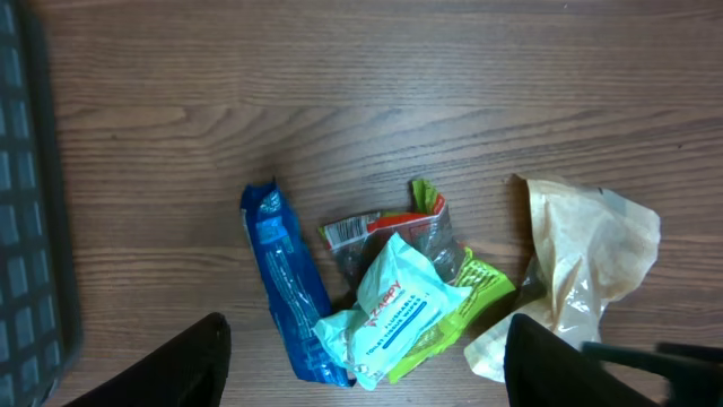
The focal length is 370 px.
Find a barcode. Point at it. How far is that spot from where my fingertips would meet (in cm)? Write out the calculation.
Where the fingertips would meet: at (359, 334), depth ≈ 9.5 cm
Barcode: at (345, 232), depth ≈ 31.3 cm
Forward = object depth − fingertip depth = 31.3 − 9.5 = 21.8 cm
Right of the fingertips ≈ -1.4 cm
Down from the fingertips ≈ -1.0 cm
Distance = √(forward² + right² + down²) = √(21.8² + (-1.4)² + (-1.0)²) = 21.9 cm
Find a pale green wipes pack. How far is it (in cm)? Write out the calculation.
Pixel: (369, 334)
Edges: (343, 366), (431, 264)
Apparent size = √((431 − 343)² + (366 − 264)²) = 135 px
Physical size ≈ 10.8 cm
Depth = focal length × physical size ÷ apparent size = 370 × 10.8 ÷ 135 = 29.6 cm
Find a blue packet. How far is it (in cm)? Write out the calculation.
Pixel: (299, 304)
Edges: (263, 186), (323, 383)
Apparent size = √((323 − 263)² + (383 − 186)²) = 206 px
Physical size ≈ 17.1 cm
Depth = focal length × physical size ÷ apparent size = 370 × 17.1 ÷ 206 = 30.7 cm
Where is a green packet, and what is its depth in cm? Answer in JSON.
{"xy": [478, 276], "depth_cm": 33.0}
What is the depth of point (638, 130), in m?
0.34
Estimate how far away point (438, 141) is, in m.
0.33
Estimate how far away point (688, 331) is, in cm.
36.5
